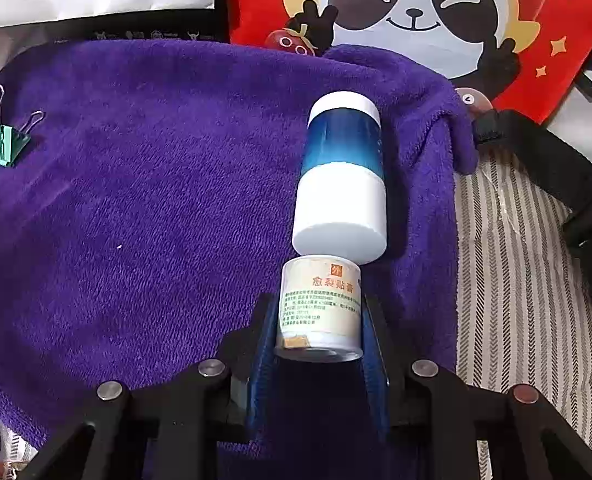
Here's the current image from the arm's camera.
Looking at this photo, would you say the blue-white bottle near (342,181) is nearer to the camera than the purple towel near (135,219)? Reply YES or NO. YES
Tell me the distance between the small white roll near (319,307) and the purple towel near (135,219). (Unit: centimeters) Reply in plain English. Somewhere around 9.9 cm.
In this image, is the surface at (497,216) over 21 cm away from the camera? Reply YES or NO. NO
